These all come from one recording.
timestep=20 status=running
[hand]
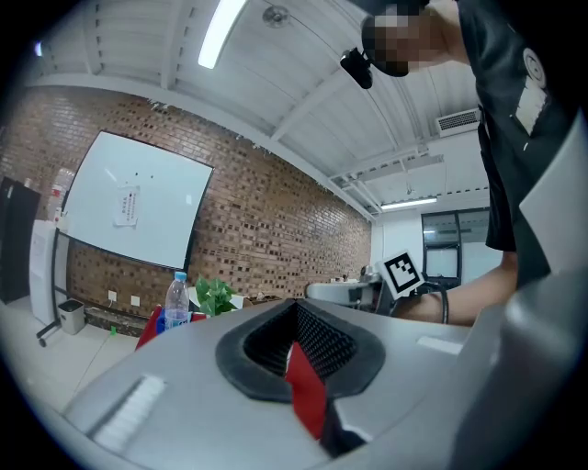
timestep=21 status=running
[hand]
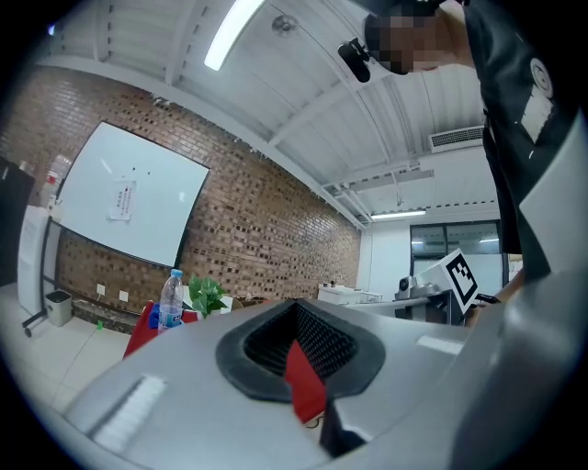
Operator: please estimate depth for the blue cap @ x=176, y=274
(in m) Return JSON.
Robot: {"result_m": 0.32}
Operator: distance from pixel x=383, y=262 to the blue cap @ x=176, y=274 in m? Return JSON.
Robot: {"result_m": 4.10}
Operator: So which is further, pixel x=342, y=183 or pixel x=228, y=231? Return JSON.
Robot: {"result": "pixel x=342, y=183"}
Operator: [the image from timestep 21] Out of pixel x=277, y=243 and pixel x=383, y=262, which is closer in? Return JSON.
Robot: {"result": "pixel x=277, y=243"}
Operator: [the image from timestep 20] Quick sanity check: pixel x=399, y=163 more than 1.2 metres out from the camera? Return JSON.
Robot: {"result": true}
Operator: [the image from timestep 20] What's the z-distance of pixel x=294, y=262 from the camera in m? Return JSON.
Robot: {"result_m": 1.94}
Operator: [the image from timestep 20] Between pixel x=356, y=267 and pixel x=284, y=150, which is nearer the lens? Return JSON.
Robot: {"result": "pixel x=284, y=150"}
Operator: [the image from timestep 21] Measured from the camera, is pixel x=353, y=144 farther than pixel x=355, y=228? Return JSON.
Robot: {"result": false}
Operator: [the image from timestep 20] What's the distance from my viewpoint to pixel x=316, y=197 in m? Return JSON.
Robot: {"result_m": 2.35}
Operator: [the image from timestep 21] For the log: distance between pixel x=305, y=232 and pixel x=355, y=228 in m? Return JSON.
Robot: {"result_m": 2.04}
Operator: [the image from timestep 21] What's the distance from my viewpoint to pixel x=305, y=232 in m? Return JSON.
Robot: {"result_m": 2.32}
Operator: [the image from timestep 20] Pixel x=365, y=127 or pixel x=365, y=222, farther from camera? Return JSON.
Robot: {"result": "pixel x=365, y=222"}
